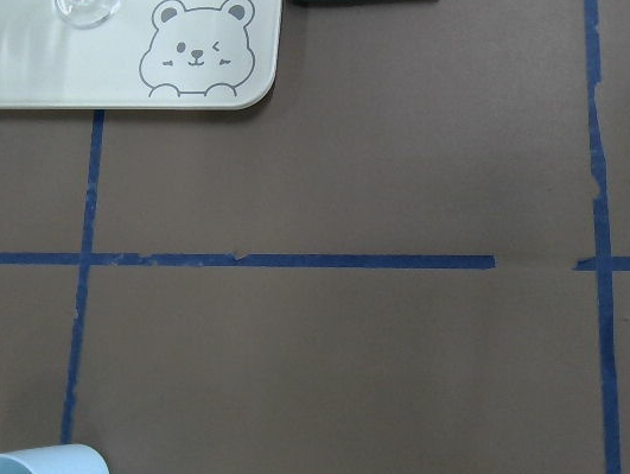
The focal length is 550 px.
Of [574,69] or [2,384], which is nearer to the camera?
[574,69]

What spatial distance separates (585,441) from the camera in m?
0.357

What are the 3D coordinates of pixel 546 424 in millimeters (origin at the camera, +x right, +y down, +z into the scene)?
(154, 125, 364)

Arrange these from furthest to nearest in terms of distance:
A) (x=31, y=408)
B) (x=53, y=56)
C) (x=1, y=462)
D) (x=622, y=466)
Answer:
1. (x=53, y=56)
2. (x=31, y=408)
3. (x=1, y=462)
4. (x=622, y=466)

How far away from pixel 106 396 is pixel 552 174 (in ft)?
1.230

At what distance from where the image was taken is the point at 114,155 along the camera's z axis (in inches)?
18.35

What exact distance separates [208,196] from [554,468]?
31.6 cm

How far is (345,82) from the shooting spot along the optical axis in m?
0.431

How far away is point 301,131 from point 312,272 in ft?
0.368

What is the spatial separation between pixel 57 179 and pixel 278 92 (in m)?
0.204

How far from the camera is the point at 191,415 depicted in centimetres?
41.9

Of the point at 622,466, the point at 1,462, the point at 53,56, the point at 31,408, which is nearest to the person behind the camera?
the point at 622,466

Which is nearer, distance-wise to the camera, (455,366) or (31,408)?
(455,366)

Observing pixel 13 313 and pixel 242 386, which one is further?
pixel 13 313

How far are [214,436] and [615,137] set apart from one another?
0.362m

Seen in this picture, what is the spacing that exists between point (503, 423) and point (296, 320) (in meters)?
0.161

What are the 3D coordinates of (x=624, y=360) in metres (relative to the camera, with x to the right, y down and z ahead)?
(0.206, 0.082, 0.358)

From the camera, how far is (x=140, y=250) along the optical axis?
0.448 m

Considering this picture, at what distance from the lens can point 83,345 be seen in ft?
1.465

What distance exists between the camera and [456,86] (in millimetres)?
410

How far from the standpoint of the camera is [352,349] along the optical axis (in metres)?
0.399

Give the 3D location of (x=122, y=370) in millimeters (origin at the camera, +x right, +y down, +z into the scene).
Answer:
(-149, 103, 436)

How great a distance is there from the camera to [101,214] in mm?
460
